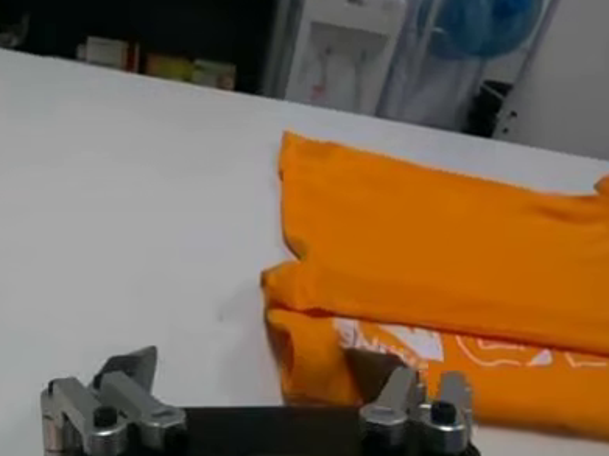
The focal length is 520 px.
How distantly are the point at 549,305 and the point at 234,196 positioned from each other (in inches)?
8.53

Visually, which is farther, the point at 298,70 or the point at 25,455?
the point at 298,70

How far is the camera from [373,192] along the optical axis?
0.43 meters

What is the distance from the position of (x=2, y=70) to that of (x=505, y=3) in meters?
1.35

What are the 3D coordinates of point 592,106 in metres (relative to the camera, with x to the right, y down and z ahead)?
(1.071, -0.455, 2.113)

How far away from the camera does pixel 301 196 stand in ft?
1.28

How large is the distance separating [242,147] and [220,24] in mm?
1472

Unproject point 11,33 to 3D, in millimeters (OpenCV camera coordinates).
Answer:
(-984, -659, 1617)

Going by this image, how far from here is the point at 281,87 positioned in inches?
63.56

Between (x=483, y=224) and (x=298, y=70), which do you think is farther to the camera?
(x=298, y=70)

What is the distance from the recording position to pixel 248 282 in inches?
11.31

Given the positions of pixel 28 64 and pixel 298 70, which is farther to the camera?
pixel 298 70

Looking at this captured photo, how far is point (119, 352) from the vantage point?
21.7cm

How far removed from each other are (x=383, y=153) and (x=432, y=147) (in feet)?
0.26

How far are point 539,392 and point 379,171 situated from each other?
0.25m

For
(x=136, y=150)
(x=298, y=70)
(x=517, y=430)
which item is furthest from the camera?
(x=298, y=70)

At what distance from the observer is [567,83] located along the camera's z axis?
2.06 metres

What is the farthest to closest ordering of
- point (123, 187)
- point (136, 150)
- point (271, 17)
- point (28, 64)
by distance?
point (271, 17), point (28, 64), point (136, 150), point (123, 187)

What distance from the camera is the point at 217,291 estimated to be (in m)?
0.27

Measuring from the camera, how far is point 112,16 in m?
1.70

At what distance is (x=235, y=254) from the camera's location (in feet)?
1.01

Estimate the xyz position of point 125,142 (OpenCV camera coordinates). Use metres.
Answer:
(-0.149, -0.071, 0.413)

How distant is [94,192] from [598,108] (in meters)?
2.22
